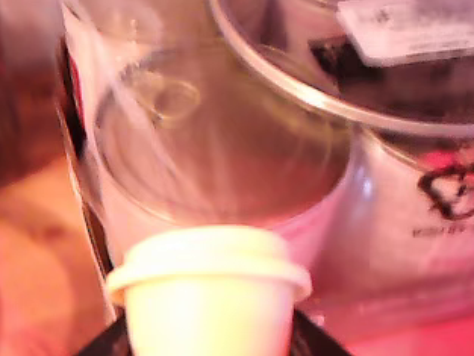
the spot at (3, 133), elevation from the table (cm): 3.5
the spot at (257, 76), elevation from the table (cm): 11.9
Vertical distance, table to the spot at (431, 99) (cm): 11.9
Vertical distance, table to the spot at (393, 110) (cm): 12.2
